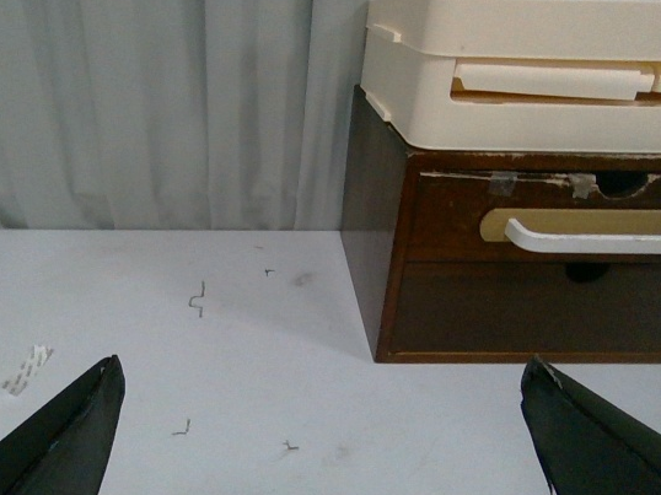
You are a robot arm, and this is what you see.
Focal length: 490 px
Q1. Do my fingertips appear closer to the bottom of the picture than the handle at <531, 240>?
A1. Yes.

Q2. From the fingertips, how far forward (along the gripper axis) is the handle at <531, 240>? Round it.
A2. 27 cm more.

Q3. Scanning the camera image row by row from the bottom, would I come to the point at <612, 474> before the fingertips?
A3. Yes.

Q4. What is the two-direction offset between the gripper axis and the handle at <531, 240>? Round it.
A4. Shift 20 cm right and 11 cm down.

